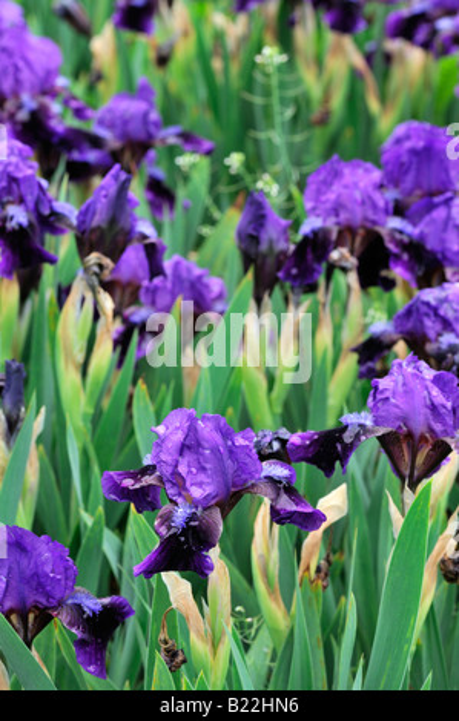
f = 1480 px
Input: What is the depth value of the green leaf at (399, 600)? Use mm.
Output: 559
